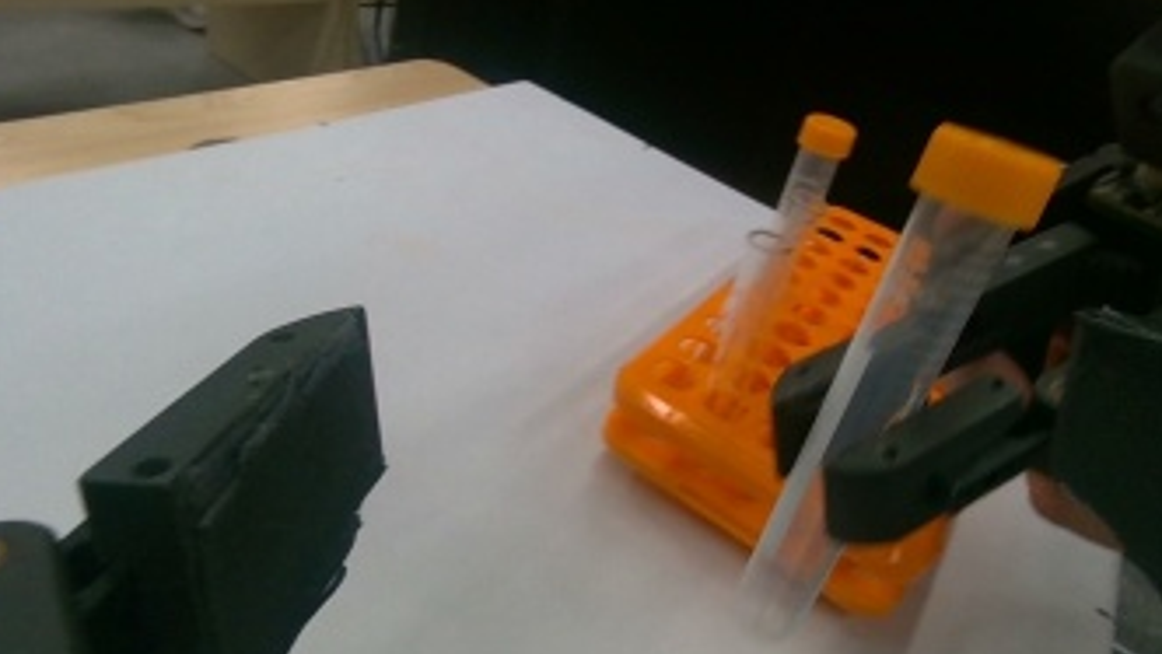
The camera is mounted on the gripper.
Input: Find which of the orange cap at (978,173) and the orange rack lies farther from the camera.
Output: The orange rack
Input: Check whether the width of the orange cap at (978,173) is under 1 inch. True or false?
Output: True
